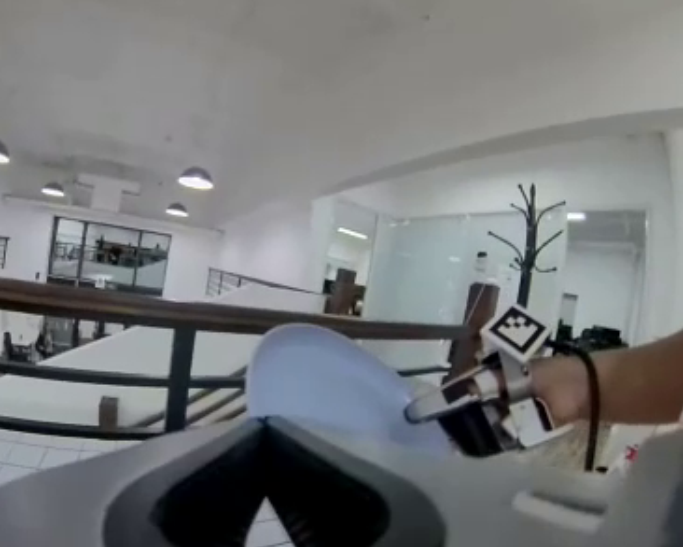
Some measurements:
Depth to the surface at (99, 200), please. Measure in centimeters. No need to be exact. Reply in plain English.
=> About 443 cm from the camera.
Camera-to-surface at (181, 159) range, in centimeters? No need to be exact. Reply in plain English.
=> It's roughly 454 cm from the lens.
The surface at (161, 45) — depth, in centimeters? No need to be exact. Reply in plain English.
=> I'd say 219 cm.
Depth to the blue plate located at (333, 391), please. Measure in centimeters. No need to be exact. Reply in plain English.
=> Roughly 31 cm.
Quick check: how far is the surface at (99, 200) from the blue plate located at (333, 391), in centimeters? No need to be exact. Reply in plain English.
=> My estimate is 674 cm.
Next: the surface at (278, 378) or the surface at (124, 434), which is closer to the camera? Reply in plain English.
=> The surface at (278, 378) is closer to the camera.
